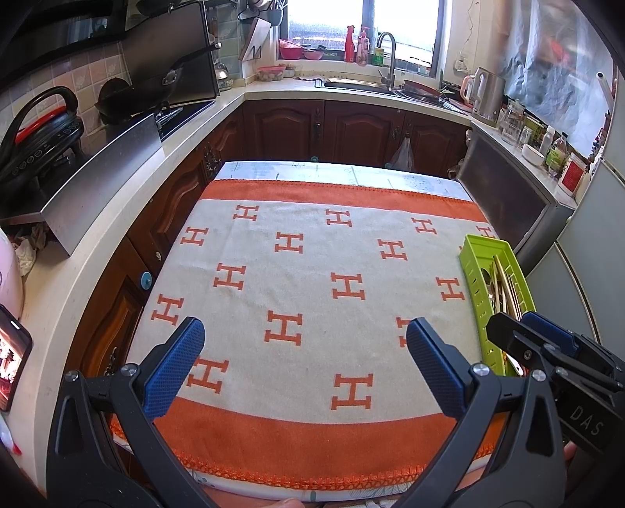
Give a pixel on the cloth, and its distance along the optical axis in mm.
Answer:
(313, 254), 381 mm

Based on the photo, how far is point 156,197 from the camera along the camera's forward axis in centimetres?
42.6

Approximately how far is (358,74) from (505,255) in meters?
1.36

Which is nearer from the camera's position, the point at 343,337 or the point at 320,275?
the point at 343,337

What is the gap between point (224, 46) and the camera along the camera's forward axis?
2.613 feet

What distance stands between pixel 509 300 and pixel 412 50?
5.375ft

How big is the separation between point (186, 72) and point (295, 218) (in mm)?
820

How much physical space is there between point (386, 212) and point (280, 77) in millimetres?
1080

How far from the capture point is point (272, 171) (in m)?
0.56

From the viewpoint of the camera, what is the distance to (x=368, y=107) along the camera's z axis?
892mm

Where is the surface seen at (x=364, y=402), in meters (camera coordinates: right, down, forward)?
(0.067, 0.181, 0.229)

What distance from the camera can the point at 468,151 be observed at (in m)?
0.92

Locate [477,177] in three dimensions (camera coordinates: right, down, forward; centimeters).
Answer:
(78.9, -31.3, 86.9)

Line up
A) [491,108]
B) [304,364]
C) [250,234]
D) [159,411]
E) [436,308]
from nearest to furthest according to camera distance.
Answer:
[159,411] → [304,364] → [436,308] → [250,234] → [491,108]

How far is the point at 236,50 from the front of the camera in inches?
32.23

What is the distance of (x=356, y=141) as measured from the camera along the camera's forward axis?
1014mm

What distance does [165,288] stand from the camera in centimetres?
32.4

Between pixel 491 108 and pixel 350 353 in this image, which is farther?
pixel 491 108
